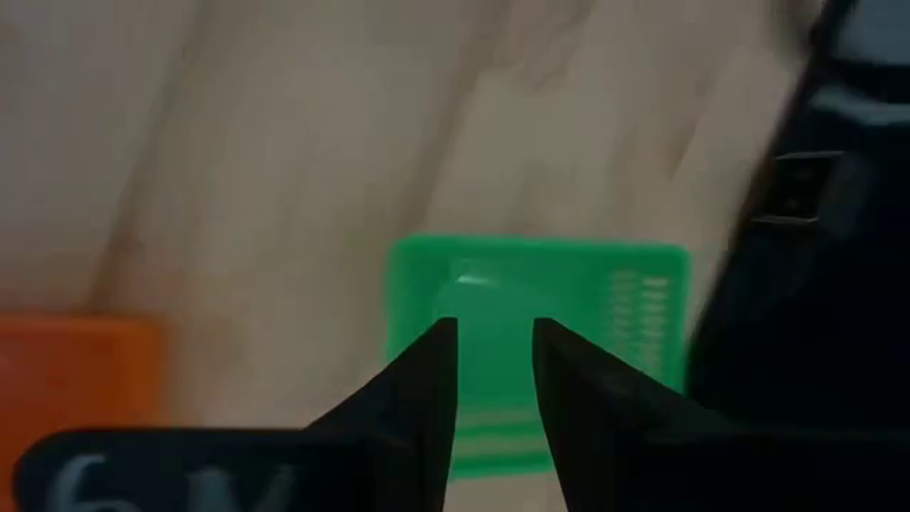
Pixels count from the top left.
How much does the wrist need to advance for the fingertips to be even with the green basket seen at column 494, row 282?

Approx. 0.161 m.

